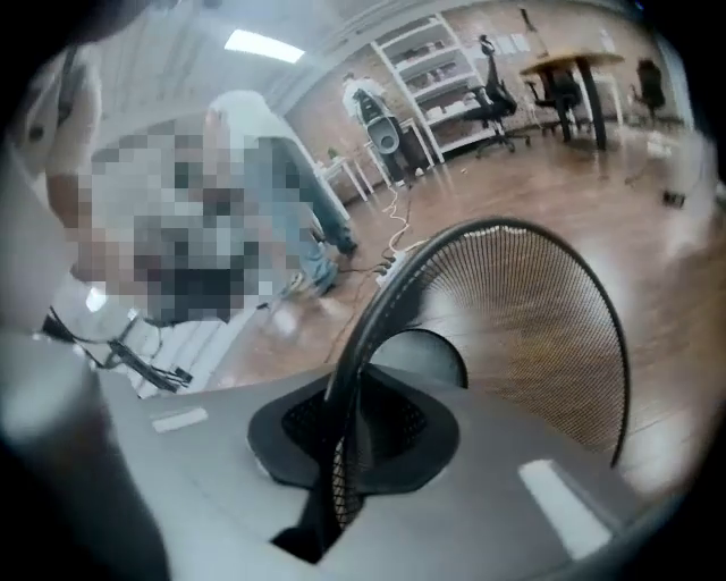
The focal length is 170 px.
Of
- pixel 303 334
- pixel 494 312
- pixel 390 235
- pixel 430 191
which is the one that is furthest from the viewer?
pixel 430 191

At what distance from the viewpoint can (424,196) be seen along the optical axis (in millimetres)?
1250

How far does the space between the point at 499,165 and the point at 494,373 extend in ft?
5.10

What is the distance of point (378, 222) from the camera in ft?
4.51

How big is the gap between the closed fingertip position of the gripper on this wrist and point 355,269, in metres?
0.88

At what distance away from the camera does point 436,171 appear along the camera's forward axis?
1729mm

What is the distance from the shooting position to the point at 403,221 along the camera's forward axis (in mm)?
1106

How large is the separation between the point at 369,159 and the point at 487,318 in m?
3.32

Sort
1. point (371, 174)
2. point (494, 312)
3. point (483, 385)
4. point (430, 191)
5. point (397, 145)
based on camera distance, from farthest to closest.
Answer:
point (371, 174) > point (397, 145) > point (430, 191) > point (494, 312) > point (483, 385)

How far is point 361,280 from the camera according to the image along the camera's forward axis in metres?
0.86

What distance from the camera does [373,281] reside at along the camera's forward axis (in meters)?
0.78

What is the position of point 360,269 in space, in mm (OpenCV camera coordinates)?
(-10, -84, 947)

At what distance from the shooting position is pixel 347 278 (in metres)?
0.96

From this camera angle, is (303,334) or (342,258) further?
(342,258)

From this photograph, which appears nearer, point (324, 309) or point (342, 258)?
point (324, 309)

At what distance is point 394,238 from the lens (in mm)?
988

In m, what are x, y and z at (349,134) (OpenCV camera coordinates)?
(-0.213, -2.657, 2.460)

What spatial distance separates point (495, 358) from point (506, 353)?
27mm

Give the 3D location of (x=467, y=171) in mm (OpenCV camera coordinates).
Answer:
(919, -977, 1191)

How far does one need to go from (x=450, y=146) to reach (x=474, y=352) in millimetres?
2700

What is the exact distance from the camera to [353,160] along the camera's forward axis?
2786 mm

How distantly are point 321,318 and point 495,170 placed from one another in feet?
5.11

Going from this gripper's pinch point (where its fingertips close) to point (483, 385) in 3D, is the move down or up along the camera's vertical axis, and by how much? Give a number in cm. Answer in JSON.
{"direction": "down", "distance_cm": 15.5}

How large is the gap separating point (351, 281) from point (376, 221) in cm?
77.9

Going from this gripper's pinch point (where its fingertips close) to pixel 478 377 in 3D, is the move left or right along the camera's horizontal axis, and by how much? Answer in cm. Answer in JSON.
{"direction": "right", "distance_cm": 25.3}

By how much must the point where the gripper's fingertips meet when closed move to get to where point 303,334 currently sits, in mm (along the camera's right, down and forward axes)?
(-285, 195, 705)

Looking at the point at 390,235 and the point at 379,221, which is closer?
the point at 390,235
